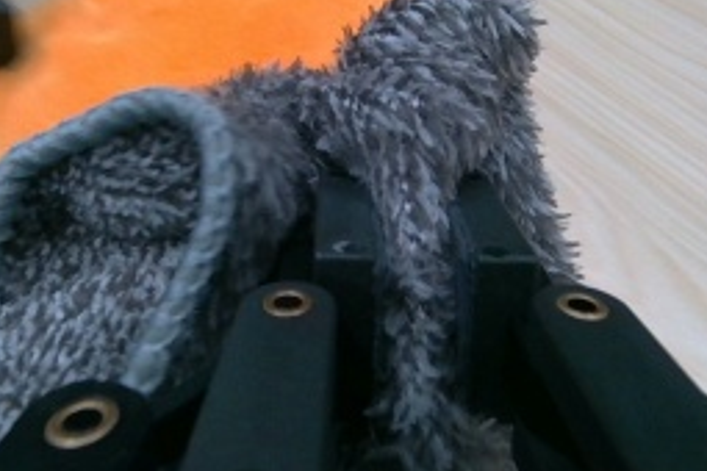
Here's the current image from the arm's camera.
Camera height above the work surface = 16.9 centimetres
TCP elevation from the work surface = 8.0 centimetres
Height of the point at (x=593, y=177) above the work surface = 0.0 centimetres
